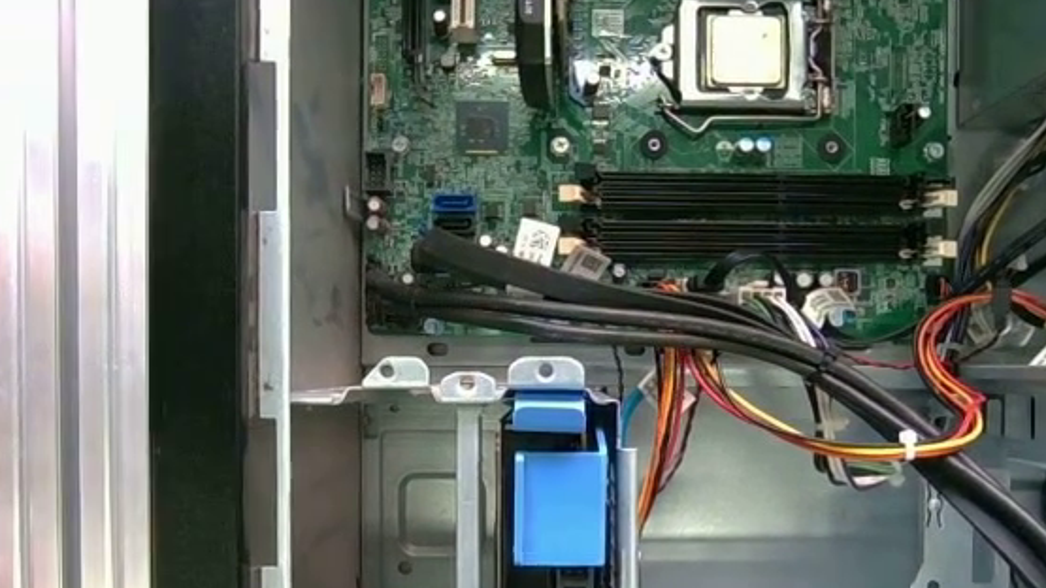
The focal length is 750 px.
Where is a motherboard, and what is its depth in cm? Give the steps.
Pixel: (615, 98)
Endpoints: (364, 117), (946, 128)
Apparent size = √((946 − 364)² + (128 − 117)²) = 582 px
Real size ≈ 24.5 cm
Distance from the camera = focal length × real size / apparent size = 750 × 24.5 / 582 = 31.6 cm
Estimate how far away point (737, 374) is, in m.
0.331
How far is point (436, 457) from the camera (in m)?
0.323
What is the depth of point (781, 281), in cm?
29.9
